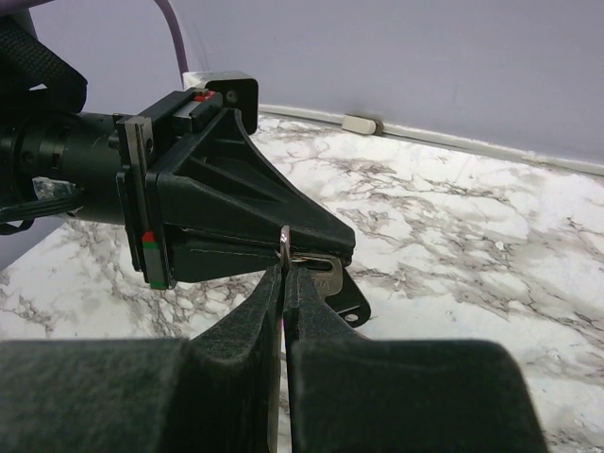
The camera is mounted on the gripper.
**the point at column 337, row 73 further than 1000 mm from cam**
Nope.

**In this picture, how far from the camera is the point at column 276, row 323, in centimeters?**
About 9.2 cm from the camera.

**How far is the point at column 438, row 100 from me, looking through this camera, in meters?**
Its depth is about 0.522 m.

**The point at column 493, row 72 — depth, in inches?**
Around 17.9 in.

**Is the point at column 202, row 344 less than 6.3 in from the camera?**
Yep.

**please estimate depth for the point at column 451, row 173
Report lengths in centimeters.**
Approximately 48.5 cm.

